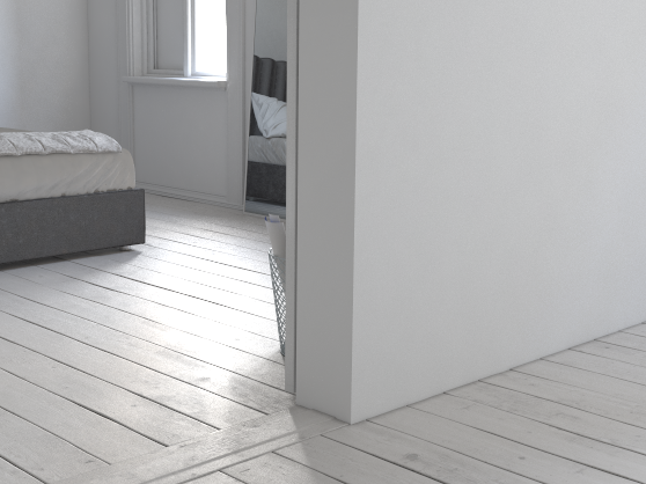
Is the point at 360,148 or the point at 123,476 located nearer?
the point at 123,476

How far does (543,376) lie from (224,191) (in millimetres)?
3823

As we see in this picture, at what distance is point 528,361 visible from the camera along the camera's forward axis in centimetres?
346

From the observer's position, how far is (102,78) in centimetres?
766

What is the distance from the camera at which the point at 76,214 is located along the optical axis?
4.98 metres

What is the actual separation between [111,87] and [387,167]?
16.9ft

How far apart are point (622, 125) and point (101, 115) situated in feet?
16.2

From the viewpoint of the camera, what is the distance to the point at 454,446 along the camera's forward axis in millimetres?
2714

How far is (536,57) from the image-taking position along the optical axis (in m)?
3.25

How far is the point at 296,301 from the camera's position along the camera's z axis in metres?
2.97

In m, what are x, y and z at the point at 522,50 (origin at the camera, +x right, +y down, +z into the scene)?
(0.62, -0.60, 3.19)

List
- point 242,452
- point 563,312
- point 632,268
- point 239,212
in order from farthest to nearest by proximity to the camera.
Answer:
1. point 239,212
2. point 632,268
3. point 563,312
4. point 242,452

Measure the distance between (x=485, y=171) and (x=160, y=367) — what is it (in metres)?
1.22

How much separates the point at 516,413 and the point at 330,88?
3.53 feet

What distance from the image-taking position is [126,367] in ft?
11.0

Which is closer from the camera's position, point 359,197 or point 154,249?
point 359,197

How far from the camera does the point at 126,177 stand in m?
5.16

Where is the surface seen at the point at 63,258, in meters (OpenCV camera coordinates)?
(-1.27, 0.08, 5.04)

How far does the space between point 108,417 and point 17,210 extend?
6.95 ft

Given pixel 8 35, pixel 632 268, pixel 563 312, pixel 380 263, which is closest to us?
pixel 380 263

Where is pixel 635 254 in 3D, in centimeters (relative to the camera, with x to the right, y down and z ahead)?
(118, 5, 387)

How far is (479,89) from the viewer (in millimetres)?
3064

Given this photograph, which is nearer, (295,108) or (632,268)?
(295,108)
